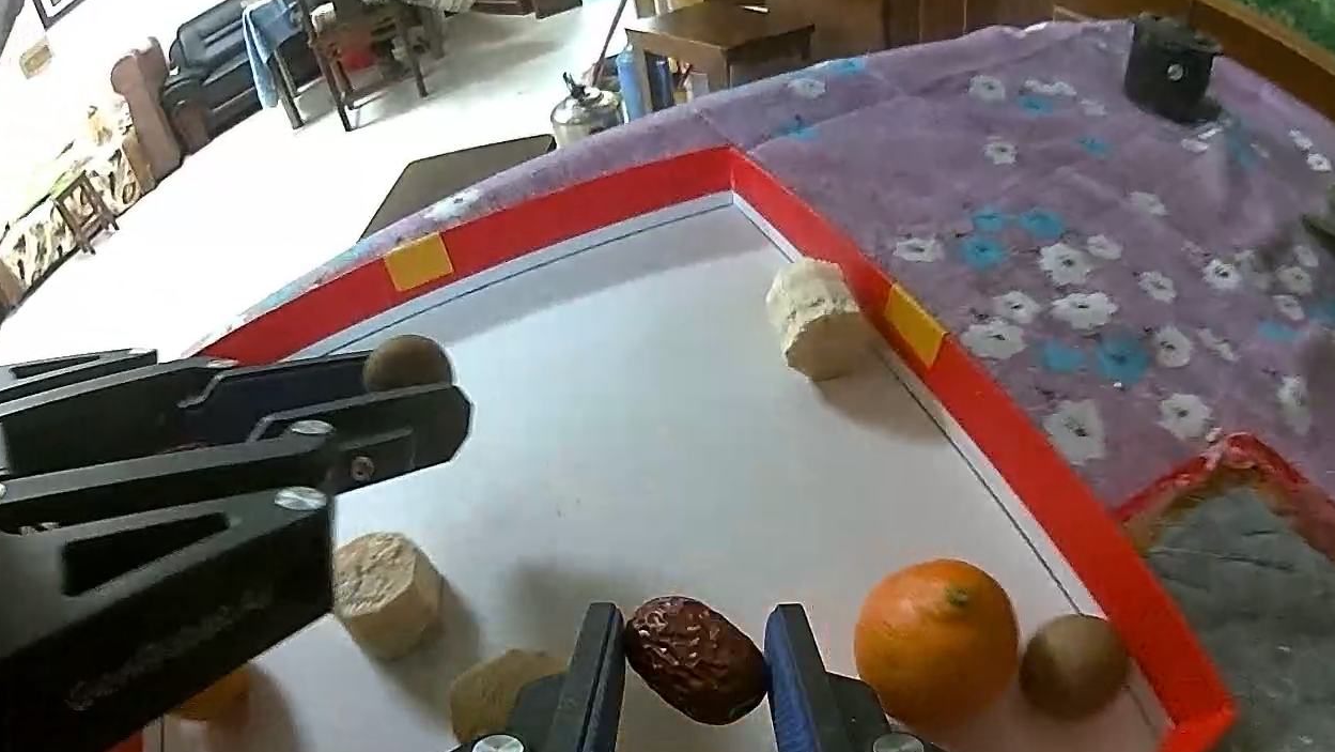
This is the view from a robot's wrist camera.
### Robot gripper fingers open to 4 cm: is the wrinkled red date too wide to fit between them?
no

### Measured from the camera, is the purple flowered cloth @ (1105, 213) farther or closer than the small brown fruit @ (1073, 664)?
farther

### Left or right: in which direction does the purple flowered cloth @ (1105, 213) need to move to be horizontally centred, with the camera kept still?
left

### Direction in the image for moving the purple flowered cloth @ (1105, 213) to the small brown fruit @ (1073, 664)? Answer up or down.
down

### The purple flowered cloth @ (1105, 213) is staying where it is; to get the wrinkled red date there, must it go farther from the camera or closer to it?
farther

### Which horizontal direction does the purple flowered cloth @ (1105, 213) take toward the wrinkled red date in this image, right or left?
left

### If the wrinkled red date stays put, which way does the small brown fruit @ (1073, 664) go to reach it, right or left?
left

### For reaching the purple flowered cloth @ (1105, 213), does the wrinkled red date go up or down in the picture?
up

